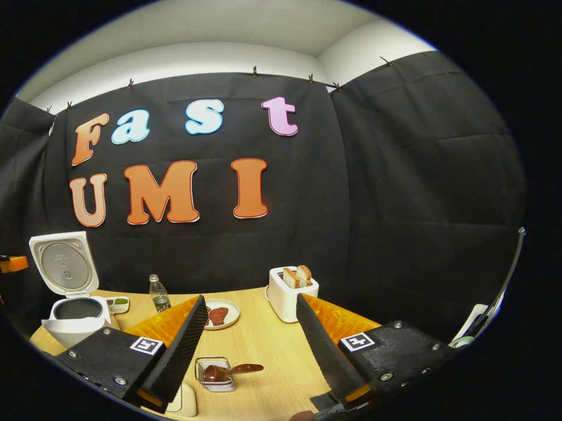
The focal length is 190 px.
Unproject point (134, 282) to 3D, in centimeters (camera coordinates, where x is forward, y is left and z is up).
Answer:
(66.4, 72.8, -42.4)

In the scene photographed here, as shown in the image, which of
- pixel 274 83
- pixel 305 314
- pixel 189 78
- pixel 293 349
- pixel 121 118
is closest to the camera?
pixel 305 314

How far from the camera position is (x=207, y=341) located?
39.4 centimetres

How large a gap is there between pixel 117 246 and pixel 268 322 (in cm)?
79.8

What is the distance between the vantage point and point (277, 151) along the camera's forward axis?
87.1cm

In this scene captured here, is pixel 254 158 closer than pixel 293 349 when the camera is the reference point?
No

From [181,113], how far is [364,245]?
3.876ft

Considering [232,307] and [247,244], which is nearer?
[232,307]

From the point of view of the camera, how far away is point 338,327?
8.7 centimetres

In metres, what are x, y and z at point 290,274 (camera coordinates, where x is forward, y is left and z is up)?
(0.552, -0.034, -0.225)

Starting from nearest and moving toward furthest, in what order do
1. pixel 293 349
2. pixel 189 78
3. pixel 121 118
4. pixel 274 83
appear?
pixel 293 349 → pixel 121 118 → pixel 189 78 → pixel 274 83

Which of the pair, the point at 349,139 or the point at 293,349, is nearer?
the point at 293,349

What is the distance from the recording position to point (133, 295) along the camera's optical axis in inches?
23.17

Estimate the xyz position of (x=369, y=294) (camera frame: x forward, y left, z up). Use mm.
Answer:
(800, -477, -480)

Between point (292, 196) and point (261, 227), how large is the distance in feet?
0.730

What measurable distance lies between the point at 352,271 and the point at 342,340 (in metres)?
0.981

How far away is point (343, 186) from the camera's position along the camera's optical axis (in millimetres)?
1007

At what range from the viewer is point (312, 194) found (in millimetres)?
944

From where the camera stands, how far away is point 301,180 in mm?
919

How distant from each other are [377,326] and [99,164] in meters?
1.117

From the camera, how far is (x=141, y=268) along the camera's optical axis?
2.224ft

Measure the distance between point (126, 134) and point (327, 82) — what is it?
4.242ft

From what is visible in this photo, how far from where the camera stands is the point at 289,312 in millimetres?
506
